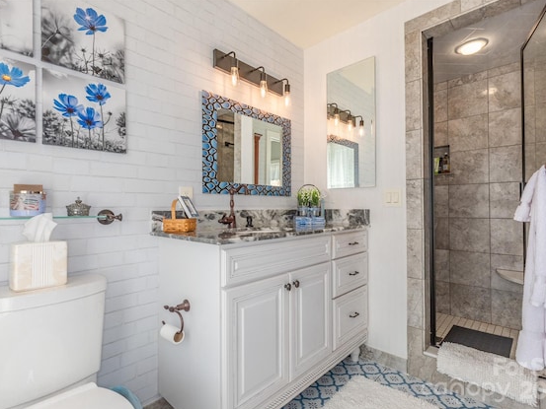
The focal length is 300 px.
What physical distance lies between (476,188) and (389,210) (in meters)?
1.35

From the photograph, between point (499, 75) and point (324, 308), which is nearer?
point (324, 308)

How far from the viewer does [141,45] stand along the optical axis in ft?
5.29

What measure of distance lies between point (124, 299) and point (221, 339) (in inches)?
23.3

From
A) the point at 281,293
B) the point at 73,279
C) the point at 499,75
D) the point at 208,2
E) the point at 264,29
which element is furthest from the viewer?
the point at 499,75

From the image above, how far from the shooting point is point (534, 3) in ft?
5.74

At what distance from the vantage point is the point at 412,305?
79.1 inches

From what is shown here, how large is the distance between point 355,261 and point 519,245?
5.63 ft

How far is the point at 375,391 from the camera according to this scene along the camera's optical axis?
1.81 metres

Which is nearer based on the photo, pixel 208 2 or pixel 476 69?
pixel 208 2

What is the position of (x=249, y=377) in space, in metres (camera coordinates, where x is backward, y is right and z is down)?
(-1.37, -0.11, 0.80)

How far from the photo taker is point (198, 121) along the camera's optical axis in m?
1.85

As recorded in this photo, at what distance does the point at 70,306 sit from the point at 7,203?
1.61 feet

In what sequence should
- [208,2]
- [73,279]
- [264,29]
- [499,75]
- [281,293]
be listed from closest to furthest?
[73,279] → [281,293] → [208,2] → [264,29] → [499,75]

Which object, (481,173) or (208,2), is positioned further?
(481,173)

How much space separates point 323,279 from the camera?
1.78m

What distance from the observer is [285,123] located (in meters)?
2.45

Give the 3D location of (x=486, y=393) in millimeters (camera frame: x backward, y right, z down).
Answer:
(-1707, 1233, 1097)

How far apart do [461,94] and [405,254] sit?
1961 mm

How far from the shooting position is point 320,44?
2.55 m

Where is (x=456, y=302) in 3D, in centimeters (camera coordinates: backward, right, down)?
(-293, 182, 97)

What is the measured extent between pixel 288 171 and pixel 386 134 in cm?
79

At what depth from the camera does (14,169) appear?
4.06 feet
